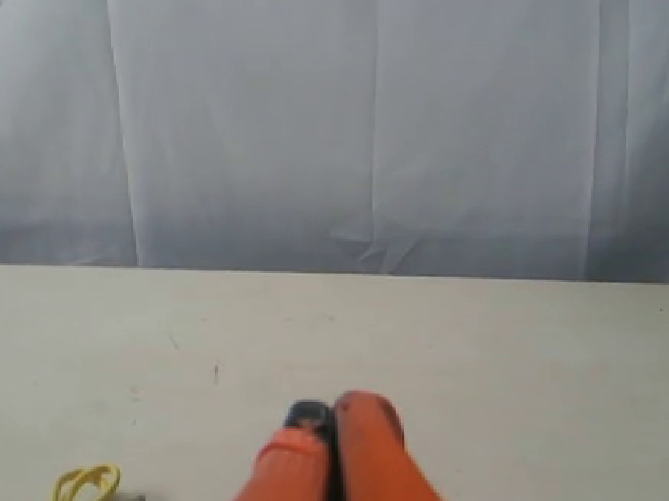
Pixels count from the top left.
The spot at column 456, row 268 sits 803 mm from the camera.
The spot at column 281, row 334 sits 611 mm from the camera.
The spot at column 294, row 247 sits 798 mm from the camera.
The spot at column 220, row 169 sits 765 mm from the camera.
